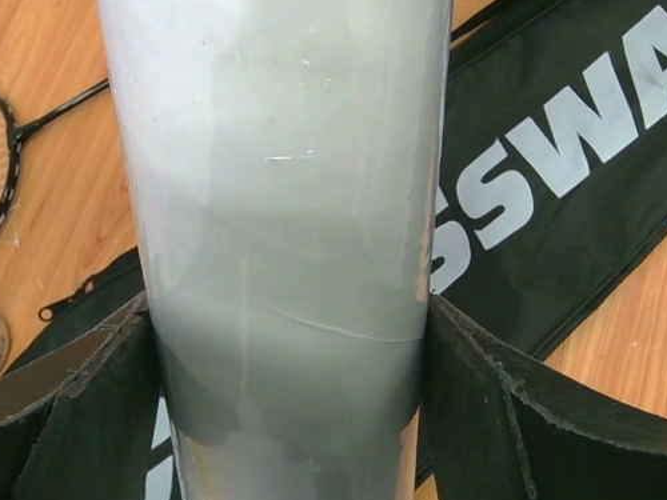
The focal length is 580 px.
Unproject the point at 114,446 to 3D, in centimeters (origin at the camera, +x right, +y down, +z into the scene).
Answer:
(-3.9, 3.4, 9.9)

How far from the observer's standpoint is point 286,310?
97 millimetres

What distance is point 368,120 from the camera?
8.5 cm

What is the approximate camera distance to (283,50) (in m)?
0.078

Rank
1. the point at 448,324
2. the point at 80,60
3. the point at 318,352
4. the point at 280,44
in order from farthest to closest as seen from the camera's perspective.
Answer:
the point at 80,60 → the point at 448,324 → the point at 318,352 → the point at 280,44

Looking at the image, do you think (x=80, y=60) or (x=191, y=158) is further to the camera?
(x=80, y=60)

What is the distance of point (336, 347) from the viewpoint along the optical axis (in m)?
0.102

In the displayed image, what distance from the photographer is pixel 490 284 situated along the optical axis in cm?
30.6

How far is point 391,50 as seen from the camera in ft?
0.269

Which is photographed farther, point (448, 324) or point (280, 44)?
point (448, 324)

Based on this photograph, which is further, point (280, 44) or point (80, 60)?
point (80, 60)

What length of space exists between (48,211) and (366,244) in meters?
0.397

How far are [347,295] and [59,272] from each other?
366 mm

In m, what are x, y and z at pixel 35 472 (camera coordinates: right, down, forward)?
(-0.037, 0.028, 0.070)

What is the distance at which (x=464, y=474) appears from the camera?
108 millimetres

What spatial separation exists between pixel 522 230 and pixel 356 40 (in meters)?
0.248

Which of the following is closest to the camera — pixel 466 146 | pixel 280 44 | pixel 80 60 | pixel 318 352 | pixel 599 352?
pixel 280 44

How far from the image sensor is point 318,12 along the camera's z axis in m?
0.076

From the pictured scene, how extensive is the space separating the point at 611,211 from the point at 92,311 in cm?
30.5

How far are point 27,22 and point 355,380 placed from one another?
532 millimetres

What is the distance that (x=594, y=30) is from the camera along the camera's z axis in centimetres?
32.0

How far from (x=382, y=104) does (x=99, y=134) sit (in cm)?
39.9

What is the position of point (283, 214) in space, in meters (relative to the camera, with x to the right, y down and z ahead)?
(-0.008, -0.006, 0.089)
